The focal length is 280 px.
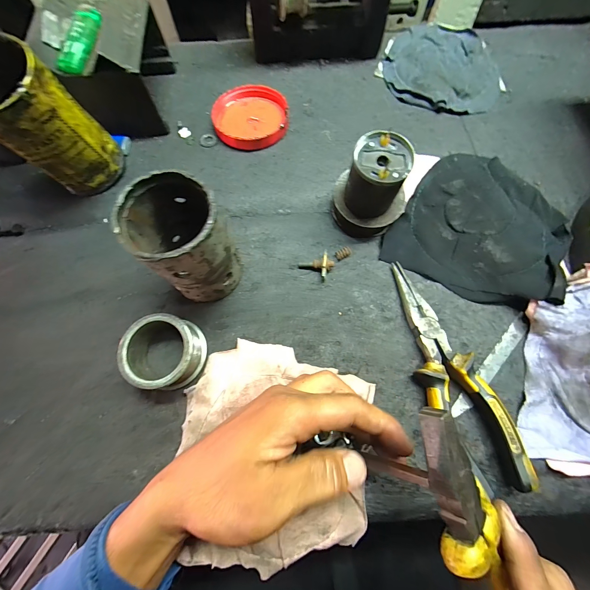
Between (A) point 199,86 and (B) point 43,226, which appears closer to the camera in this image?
(B) point 43,226

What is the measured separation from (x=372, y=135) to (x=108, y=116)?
0.944ft

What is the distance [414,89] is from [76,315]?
0.47 meters

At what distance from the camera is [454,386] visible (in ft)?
0.79

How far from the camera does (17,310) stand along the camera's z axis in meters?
0.29

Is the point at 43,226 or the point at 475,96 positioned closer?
the point at 43,226

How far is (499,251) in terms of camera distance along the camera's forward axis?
262 millimetres

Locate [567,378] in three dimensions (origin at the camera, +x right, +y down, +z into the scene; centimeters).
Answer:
(22.7, 7.0, 23.7)

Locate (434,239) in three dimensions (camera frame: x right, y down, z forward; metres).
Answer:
(0.142, -0.057, 0.288)

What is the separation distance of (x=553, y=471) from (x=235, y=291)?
0.980 ft

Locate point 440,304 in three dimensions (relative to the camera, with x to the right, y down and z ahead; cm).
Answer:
(13.8, 0.9, 26.9)

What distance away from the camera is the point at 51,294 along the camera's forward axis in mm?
290

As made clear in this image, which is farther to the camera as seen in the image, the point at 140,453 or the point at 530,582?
the point at 140,453

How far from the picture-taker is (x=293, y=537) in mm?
200

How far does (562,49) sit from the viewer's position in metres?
0.41

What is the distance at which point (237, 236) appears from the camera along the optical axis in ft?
0.98

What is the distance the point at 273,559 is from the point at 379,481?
3.72 inches

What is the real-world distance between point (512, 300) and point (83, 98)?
0.47 meters

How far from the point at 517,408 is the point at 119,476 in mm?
333

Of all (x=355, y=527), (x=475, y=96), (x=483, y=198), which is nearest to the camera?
(x=355, y=527)

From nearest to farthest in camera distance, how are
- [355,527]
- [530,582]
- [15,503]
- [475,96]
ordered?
[530,582] → [355,527] → [15,503] → [475,96]

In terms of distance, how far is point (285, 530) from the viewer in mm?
201

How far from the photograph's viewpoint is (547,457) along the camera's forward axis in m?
0.22
